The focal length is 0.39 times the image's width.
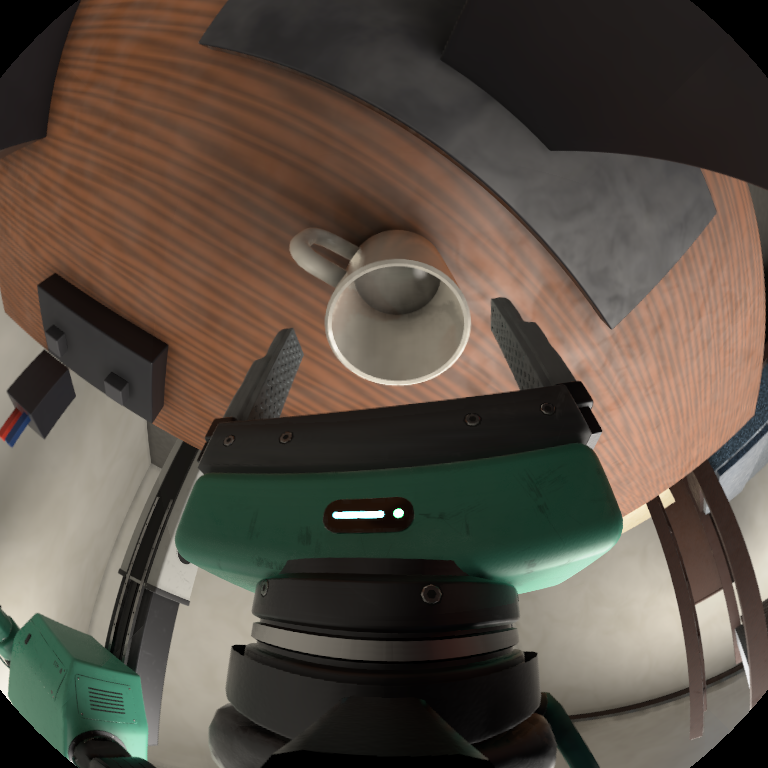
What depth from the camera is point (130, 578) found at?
0.416 metres

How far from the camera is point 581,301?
216 mm

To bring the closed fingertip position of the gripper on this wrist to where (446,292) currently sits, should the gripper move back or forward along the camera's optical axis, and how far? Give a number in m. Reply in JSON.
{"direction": "forward", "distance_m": 0.029}

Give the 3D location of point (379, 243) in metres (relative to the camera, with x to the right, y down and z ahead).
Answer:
(-0.003, -0.082, 0.159)

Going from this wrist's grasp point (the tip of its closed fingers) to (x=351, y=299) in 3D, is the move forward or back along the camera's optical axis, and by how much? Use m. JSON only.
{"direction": "forward", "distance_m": 0.038}

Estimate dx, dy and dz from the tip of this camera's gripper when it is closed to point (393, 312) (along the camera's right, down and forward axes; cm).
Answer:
(0.3, -2.5, 6.9)

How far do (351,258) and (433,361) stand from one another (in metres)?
0.088

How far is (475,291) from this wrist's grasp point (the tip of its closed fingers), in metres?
0.099

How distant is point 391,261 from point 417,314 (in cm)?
10.0

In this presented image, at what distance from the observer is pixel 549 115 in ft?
0.283

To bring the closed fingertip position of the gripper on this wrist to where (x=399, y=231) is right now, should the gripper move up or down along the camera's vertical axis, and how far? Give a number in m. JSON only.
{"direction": "up", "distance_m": 0.071}

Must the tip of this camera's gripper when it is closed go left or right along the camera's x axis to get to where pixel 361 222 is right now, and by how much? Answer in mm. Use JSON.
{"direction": "left", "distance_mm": 20}

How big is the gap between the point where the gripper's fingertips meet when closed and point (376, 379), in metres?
0.033

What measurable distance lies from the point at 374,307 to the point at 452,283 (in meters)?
0.105

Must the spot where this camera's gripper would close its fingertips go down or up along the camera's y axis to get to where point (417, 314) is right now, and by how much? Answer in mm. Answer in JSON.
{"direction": "up", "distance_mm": 22}

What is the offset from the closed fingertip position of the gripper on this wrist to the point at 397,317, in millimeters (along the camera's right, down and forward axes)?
(6, -20, 67)

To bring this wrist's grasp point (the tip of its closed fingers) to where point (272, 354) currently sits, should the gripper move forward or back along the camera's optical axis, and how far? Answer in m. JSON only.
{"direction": "back", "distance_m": 0.019}

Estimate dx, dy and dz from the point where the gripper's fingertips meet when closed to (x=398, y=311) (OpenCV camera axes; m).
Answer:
(0.007, -0.025, 0.068)

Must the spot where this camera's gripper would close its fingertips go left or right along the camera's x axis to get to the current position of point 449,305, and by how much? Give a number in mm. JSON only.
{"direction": "right", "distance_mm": 37}

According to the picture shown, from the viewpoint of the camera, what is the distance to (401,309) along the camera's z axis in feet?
0.748
